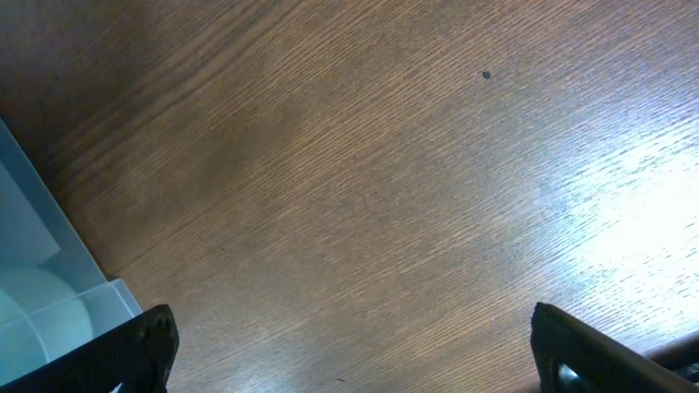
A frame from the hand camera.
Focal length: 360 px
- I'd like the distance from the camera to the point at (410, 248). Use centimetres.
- Somewhere near 23.9 cm.
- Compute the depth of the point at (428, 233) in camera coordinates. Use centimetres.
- 23.5 cm from the camera.
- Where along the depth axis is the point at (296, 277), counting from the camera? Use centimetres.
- Roughly 25.5 cm.
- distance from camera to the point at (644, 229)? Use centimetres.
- It's 21.5 cm away.
